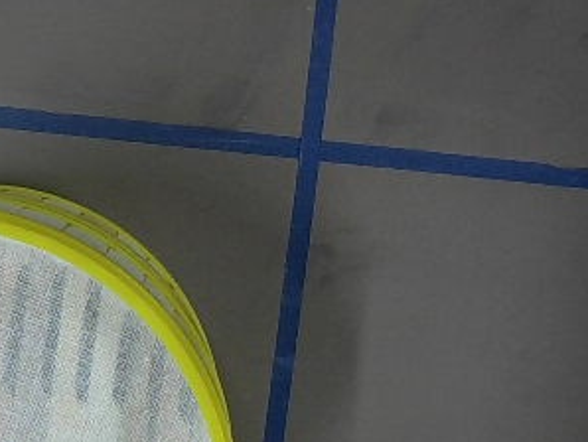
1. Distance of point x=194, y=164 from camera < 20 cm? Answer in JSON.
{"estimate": false}
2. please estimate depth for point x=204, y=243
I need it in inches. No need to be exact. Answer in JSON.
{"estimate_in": 17}
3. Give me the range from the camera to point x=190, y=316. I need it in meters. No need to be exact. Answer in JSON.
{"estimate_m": 0.40}
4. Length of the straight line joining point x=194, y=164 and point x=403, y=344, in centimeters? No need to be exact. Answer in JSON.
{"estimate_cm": 14}
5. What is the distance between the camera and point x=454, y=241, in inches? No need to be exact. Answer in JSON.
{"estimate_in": 18}
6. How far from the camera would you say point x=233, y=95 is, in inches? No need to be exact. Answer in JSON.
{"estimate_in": 17}
